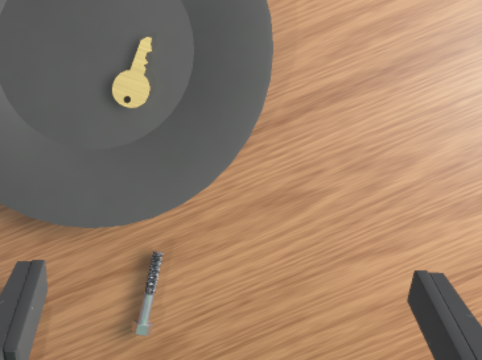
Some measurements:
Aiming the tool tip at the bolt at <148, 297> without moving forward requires one inch to the left and six inches down.
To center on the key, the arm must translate left.
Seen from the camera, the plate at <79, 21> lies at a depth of thirteen inches.
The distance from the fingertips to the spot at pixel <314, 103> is ten inches.
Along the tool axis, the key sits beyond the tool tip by nine inches.
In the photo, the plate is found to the left of the gripper.
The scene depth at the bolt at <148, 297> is thirteen inches.
